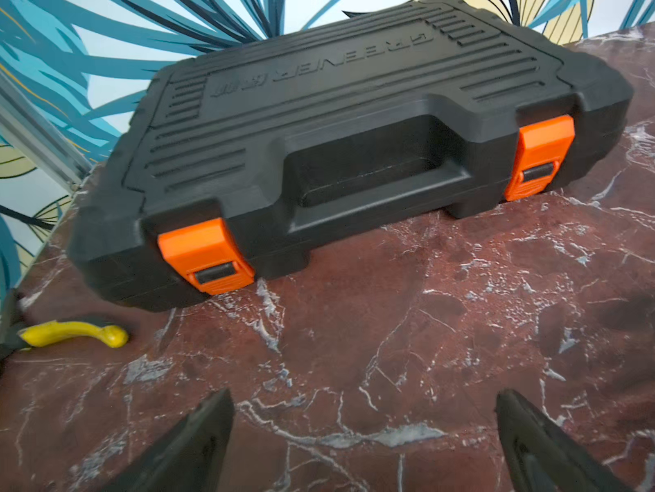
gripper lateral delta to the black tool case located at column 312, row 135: left by 0.033 m
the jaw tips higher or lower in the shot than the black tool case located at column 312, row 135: lower
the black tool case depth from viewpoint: 0.183 m
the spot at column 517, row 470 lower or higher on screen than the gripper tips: lower
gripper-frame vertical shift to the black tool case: up by 0.066 m
